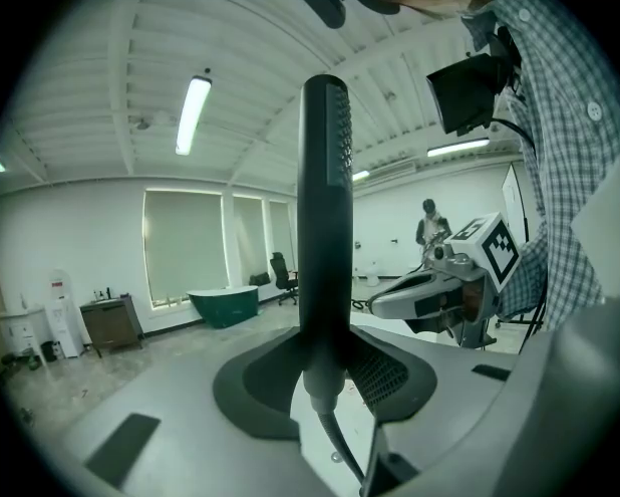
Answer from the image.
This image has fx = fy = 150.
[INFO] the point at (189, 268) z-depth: 2.64 meters
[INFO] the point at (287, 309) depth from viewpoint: 3.04 meters
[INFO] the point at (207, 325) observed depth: 2.42 meters
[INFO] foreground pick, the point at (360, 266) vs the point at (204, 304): The point at (204, 304)
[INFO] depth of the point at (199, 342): 1.82 meters
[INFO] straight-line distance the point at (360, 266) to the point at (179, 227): 4.96 meters
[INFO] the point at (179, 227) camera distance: 2.54 meters
